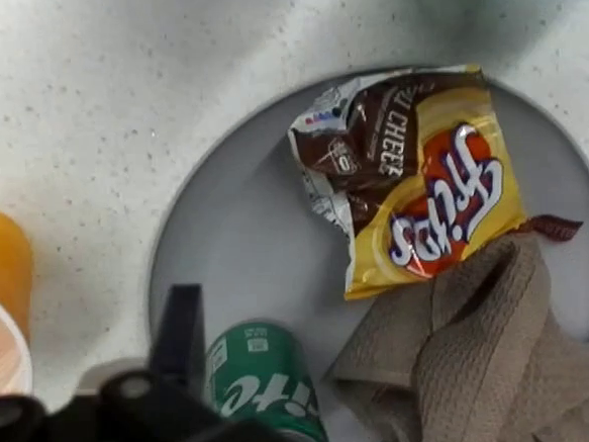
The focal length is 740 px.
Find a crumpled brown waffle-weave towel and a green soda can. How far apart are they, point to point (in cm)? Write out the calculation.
Crumpled brown waffle-weave towel: at (488, 365), depth ≈ 36.3 cm
Green soda can: at (268, 382), depth ≈ 35.0 cm
Offset across the image ≈ 10.8 cm
Depth offset = 36.3 - 35.0 = 1.3 cm
Total distance = √(offset across the image² + depth offset²) = √(10.8² + 1.3²) = 10.9 cm
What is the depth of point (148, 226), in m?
0.392
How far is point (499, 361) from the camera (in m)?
0.360
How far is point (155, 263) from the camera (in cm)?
38.5
